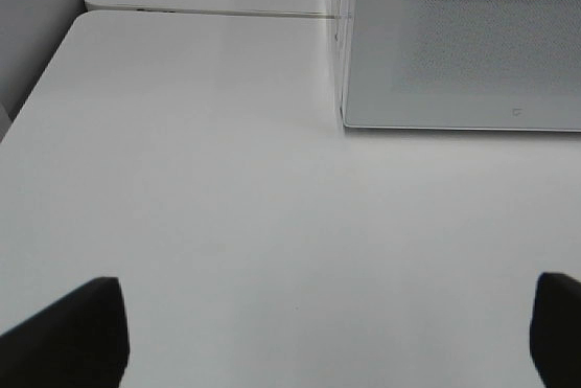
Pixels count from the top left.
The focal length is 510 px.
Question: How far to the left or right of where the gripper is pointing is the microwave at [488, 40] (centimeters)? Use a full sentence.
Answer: I need to move sideways to line up with the microwave at [488, 40], and the move is 13.6 centimeters to the right.

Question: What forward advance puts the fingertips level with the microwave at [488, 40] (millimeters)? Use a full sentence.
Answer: To be level with the microwave at [488, 40], the gripper must still advance 346 millimeters.

